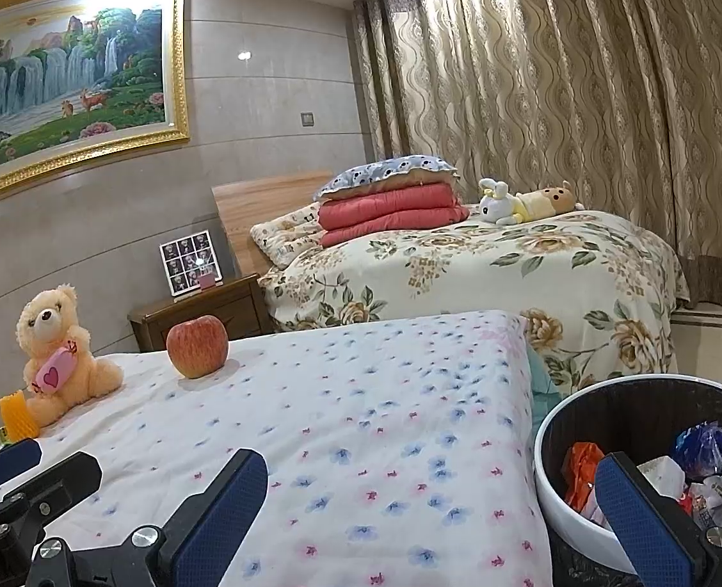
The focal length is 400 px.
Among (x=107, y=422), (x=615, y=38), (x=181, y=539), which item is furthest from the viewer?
(x=615, y=38)

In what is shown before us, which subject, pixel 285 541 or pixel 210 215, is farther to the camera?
pixel 210 215

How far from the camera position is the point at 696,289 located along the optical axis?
137.5 cm

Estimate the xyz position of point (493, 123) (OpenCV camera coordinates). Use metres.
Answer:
(0.687, -0.958, 1.941)

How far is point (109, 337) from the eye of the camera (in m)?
1.49

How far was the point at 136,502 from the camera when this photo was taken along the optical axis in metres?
0.25

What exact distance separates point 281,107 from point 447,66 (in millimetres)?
985

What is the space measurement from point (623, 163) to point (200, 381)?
191.1 centimetres

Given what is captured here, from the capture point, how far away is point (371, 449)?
0.26 meters

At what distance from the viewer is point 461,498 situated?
0.19 metres

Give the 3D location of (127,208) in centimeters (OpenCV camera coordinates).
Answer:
(-107.9, -40.9, 154.4)

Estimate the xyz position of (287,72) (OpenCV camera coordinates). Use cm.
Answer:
(-49.9, -135.1, 212.0)

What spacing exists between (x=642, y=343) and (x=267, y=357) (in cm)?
73.0

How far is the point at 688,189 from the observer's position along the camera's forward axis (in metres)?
1.28

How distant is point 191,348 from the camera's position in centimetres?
48.8

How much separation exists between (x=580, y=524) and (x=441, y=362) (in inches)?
8.56

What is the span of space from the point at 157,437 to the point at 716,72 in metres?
2.25

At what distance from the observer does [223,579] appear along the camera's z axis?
165 mm

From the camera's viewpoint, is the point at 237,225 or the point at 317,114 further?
the point at 317,114

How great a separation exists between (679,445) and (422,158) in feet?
4.70

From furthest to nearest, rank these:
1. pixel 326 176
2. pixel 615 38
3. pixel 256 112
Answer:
1. pixel 326 176
2. pixel 256 112
3. pixel 615 38

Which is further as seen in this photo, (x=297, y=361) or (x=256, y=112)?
(x=256, y=112)

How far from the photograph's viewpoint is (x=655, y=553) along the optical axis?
0.05m
